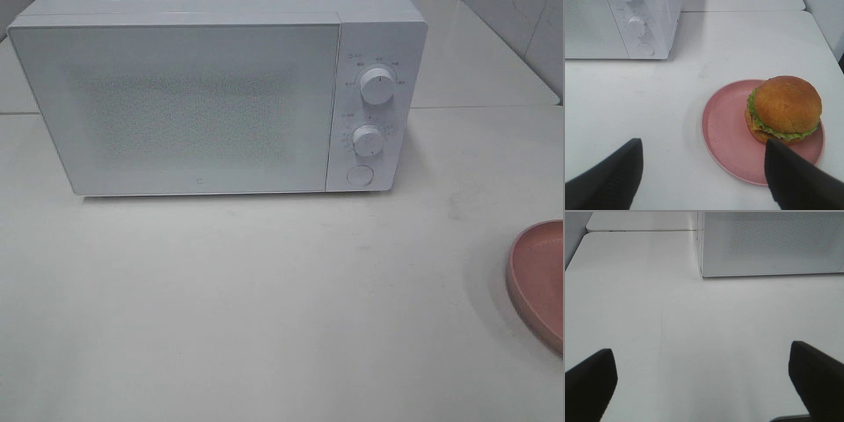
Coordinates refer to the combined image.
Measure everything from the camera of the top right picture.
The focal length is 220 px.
Prompt: Fingertip proximity: the round pink plate at pixel x=724, y=131 or the burger at pixel x=785, y=109?
Response: burger

